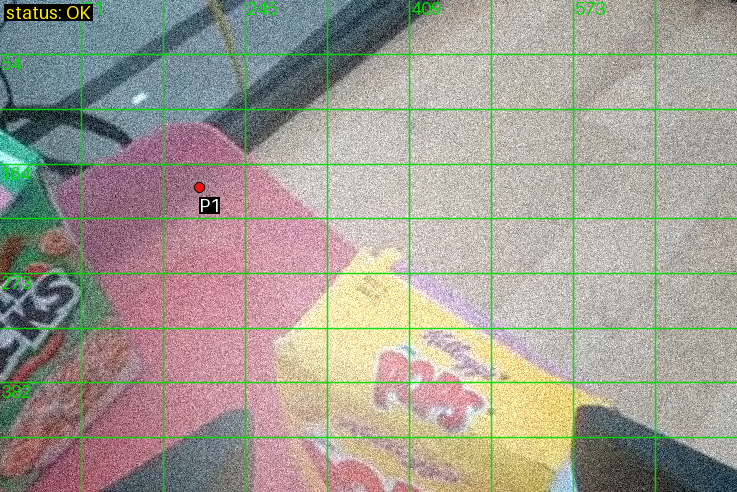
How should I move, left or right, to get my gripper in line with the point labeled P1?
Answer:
Left.
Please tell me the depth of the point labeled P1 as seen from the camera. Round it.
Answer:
12 in.
